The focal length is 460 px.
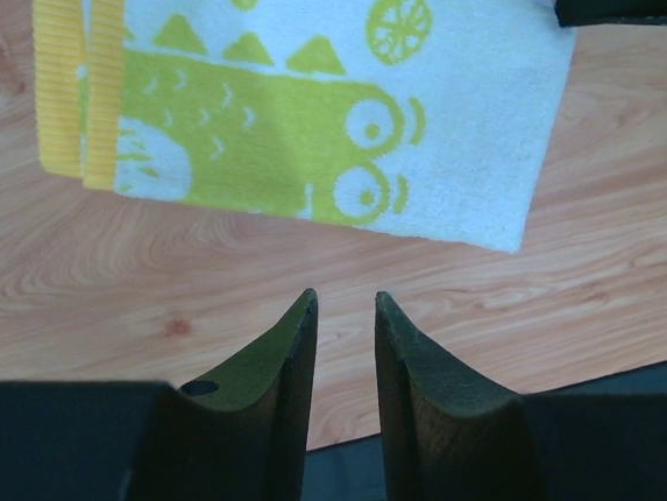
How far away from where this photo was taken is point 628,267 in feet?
0.850

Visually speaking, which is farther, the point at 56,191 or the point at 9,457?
the point at 56,191

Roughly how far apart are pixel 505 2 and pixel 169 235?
0.213 metres

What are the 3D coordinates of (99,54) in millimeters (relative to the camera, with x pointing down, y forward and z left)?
(-91, 210, 108)

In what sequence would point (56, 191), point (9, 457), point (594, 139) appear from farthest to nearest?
1. point (56, 191)
2. point (594, 139)
3. point (9, 457)

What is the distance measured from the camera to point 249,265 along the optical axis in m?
0.269

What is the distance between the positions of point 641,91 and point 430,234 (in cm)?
13.2

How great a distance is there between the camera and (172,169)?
23.4 centimetres

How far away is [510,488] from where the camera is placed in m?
0.035

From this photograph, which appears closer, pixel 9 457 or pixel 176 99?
pixel 9 457

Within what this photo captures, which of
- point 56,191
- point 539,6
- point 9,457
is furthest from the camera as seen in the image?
point 56,191

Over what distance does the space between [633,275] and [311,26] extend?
0.229 m

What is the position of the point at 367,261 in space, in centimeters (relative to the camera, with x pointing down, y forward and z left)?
(0.6, 26.6, -2.0)

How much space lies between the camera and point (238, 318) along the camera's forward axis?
0.282 metres

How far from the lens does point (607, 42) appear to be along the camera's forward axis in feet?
0.720

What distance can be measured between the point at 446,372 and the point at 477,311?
0.656ft

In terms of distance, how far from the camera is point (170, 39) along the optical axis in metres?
0.213

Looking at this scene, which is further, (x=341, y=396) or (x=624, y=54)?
(x=341, y=396)

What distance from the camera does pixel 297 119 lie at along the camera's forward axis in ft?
0.748

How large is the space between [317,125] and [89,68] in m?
0.109

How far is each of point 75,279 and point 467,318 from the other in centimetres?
23.9

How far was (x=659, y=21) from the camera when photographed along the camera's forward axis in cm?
17.0

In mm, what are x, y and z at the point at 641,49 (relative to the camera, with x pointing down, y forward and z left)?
(-101, 220, -156)
